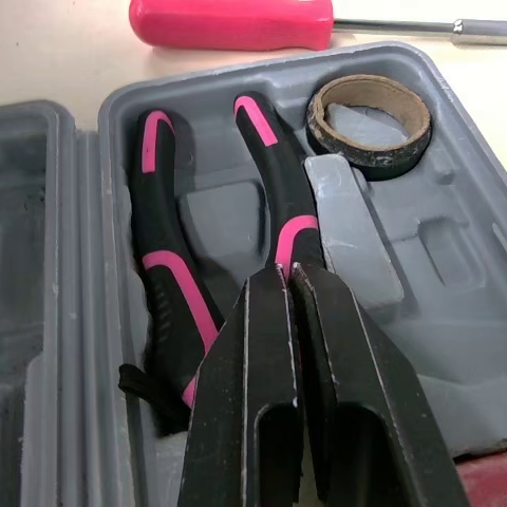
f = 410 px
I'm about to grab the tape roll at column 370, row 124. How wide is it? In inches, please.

About 1.5 in, judging by the image.

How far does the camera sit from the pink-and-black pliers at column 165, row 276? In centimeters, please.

The pink-and-black pliers at column 165, row 276 sits about 10.6 cm away.

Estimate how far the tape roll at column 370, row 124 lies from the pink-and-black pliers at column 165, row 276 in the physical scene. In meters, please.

approx 0.084 m

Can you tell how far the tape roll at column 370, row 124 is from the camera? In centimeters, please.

It's 13.5 cm away.

